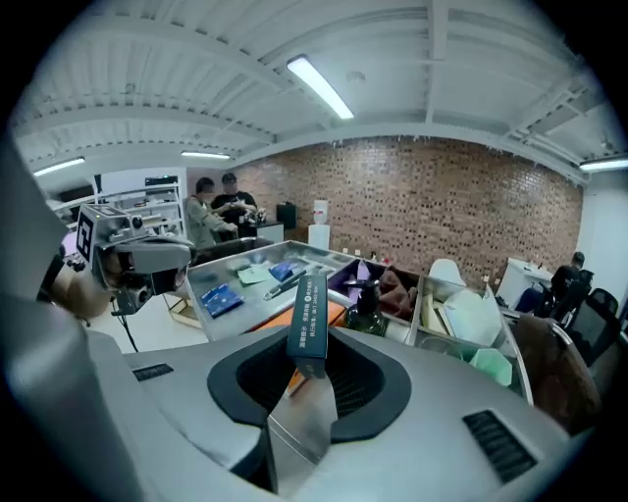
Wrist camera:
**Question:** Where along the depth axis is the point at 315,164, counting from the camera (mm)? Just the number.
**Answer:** 3328

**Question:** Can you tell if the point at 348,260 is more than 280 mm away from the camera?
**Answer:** yes

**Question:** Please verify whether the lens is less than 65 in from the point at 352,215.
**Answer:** no

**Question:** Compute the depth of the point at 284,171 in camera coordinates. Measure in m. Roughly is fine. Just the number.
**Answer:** 3.89

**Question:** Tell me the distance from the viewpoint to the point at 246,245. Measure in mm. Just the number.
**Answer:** 889

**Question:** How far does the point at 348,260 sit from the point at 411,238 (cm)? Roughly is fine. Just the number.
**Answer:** 288

